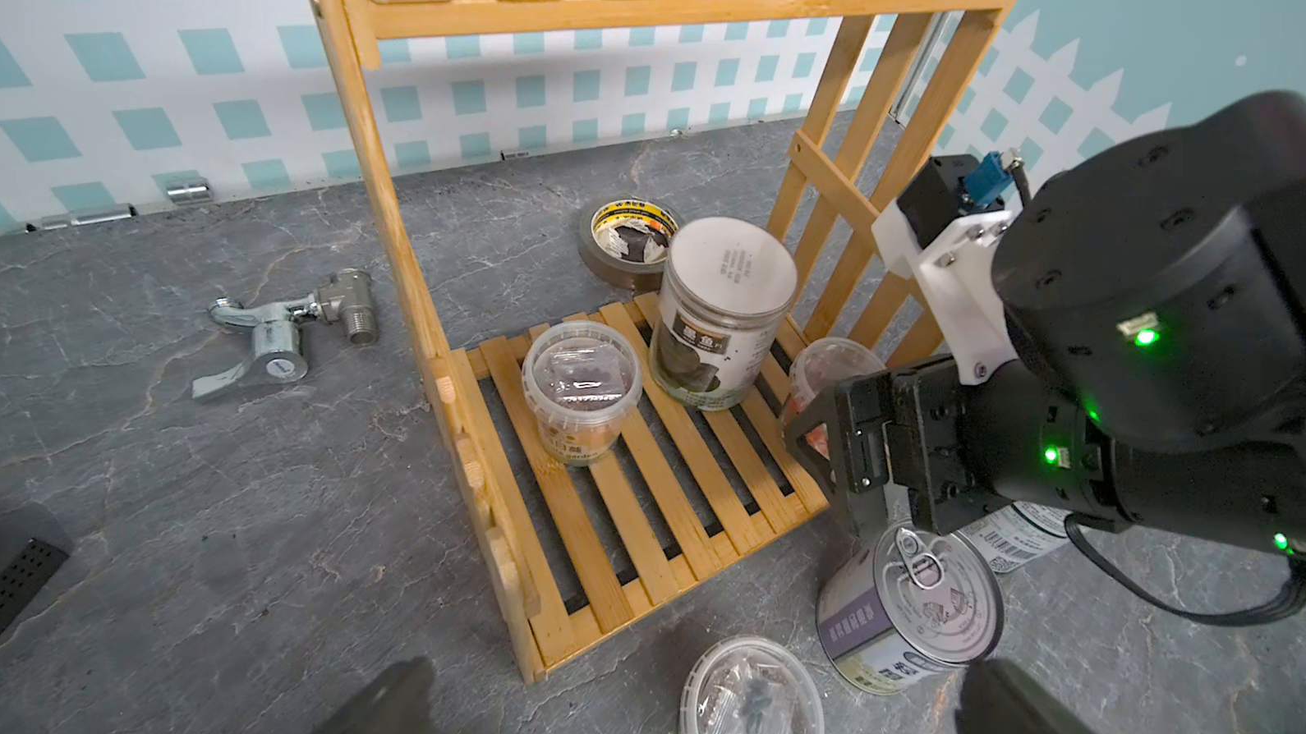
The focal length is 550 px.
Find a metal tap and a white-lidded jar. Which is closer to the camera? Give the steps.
Metal tap: pixel (339, 302), depth ~ 38.9 cm
White-lidded jar: pixel (728, 288), depth ~ 33.4 cm
Comparison: 33.4 < 38.9
Answer: white-lidded jar
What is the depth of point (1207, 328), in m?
0.12
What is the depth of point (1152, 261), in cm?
12.4
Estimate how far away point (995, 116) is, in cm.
72.1
